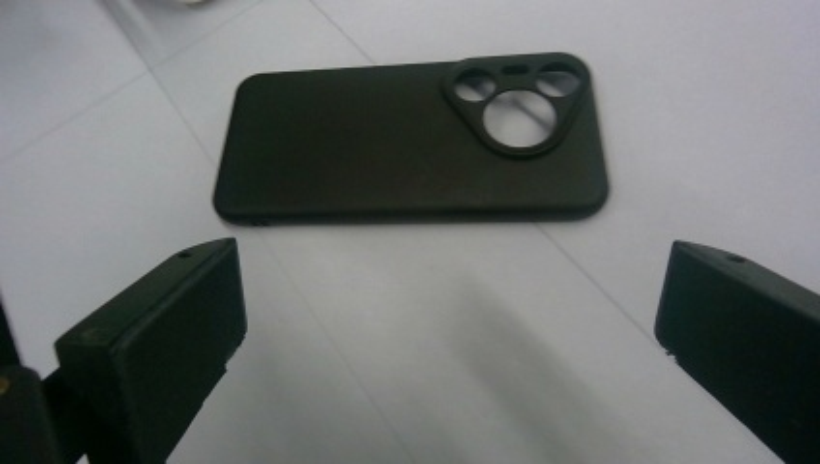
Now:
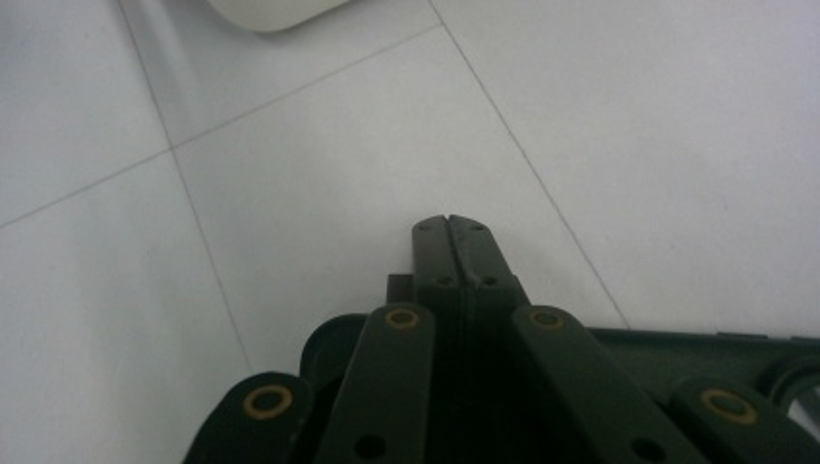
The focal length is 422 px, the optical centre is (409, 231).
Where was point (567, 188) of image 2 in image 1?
[364, 38]
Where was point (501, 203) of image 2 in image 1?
[331, 53]
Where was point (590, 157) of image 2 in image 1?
[375, 22]
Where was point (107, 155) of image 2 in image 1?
[113, 81]
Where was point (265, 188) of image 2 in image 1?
[205, 75]
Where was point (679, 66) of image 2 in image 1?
out of view
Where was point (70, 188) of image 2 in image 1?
[94, 101]
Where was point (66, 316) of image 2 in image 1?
[102, 158]
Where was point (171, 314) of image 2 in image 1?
[161, 143]
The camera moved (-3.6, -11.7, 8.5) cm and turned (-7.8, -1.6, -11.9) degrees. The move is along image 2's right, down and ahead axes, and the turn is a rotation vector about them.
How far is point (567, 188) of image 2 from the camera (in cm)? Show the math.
In image 1: (364, 38)
Lens distortion: small
Corrected for the turn = (364, 38) rotated by (7.8, 1.6, 11.9) degrees = (423, -40)
Disparity in y = -40 − 188 = -228 px
Pixels from centre = -40 − 231 = -271 px
Depth = (focal length × move down − pixels from centre × move ahead) ÷ disparity = (422 × (-11.7) − (-271) × 8.5) ÷ (-228) = (-4937.4 − (-2303.5)) ÷ (-228) = -2633.9 ÷ (-228) = 11.6 cm
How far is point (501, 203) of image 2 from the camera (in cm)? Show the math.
In image 1: (331, 53)
Lens distortion: small
Corrected for the turn = (331, 53) rotated by (7.8, 1.6, 11.9) degrees = (385, -30)
Disparity in y = -30 − 203 = -233 px
Pixels from centre = -30 − 231 = -261 px
Depth = (focal length × move down − pixels from centre × move ahead) ÷ disparity = (422 × (-11.7) − (-261) × 8.5) ÷ (-233) = (-4937.4 − (-2218.5)) ÷ (-233) = -2718.9 ÷ (-233) = 11.7 cm
